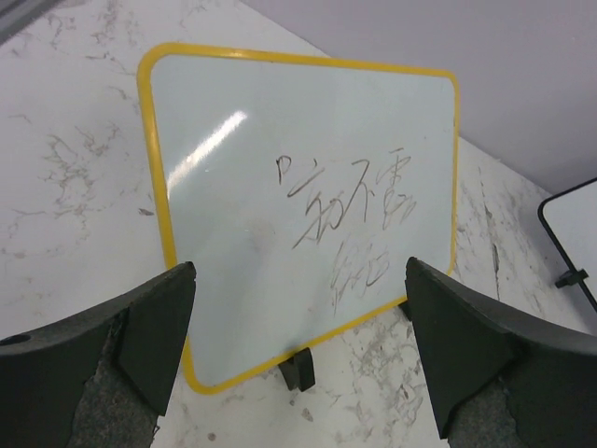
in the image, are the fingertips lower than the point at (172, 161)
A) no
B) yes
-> B)
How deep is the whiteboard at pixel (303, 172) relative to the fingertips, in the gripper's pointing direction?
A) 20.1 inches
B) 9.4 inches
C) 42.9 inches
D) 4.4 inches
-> D)
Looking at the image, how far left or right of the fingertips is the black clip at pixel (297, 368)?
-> 0.1 inches left.
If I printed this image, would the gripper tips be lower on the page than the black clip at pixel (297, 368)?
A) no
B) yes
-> A)
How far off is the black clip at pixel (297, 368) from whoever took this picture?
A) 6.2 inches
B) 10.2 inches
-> B)
